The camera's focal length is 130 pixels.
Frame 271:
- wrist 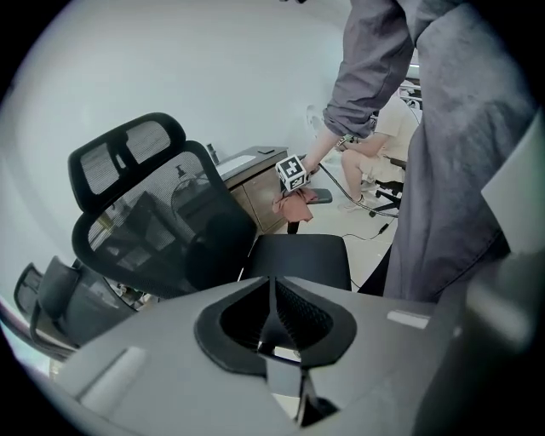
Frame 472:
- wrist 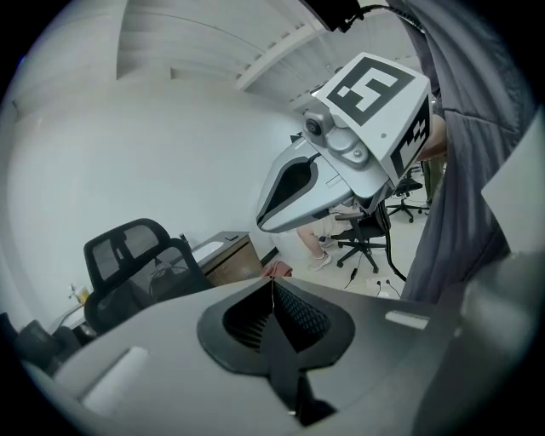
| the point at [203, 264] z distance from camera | 29.3 in |
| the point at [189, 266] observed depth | 21.7 in |
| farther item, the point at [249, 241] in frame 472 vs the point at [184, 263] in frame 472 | the point at [249, 241] in frame 472 |
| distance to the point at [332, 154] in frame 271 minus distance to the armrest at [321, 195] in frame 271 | 32.5 in |
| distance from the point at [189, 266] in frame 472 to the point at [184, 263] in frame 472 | 1.2 in |
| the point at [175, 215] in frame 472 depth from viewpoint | 40.7 in |
